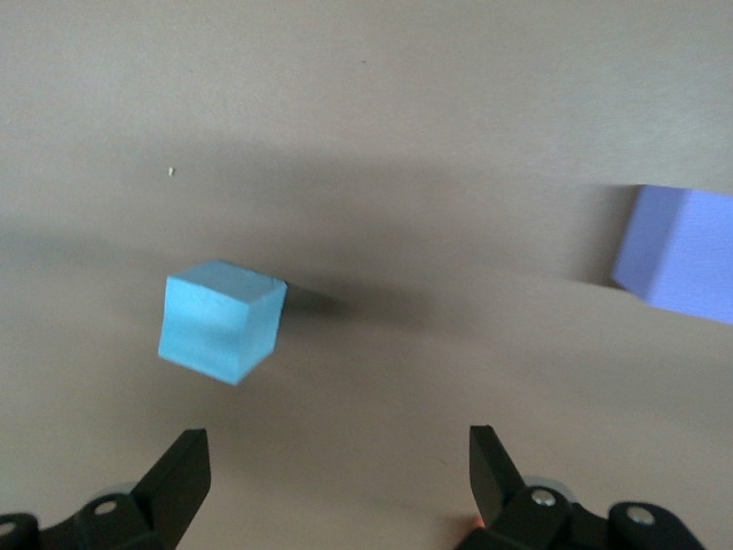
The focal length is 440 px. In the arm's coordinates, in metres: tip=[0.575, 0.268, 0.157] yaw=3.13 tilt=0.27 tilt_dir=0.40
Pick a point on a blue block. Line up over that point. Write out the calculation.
Blue block: at (222, 312)
Spot straight below the gripper: (407, 312)
Offset right in the image ~ -0.101 m
Offset up in the image ~ 0.016 m
Image right, in the arm's axes = (cos(yaw), sin(yaw)) = (cos(3.13), sin(3.13)) = (-1.000, 0.012)
Image up, in the arm's axes = (-sin(yaw), cos(yaw)) = (-0.012, -1.000)
Move = offset right * image right + offset up * image up = -0.101 * (-1.000, 0.012) + 0.016 * (-0.012, -1.000) = (0.101, -0.017) m
New position = tip + move = (0.575, 0.268) + (0.101, -0.017) = (0.676, 0.251) m
Distance to move = sqrt(0.101**2 + (-0.017)**2) = 0.102 m
Already lined up (within 0.02 m)? 0.102 >= 0.02, so no
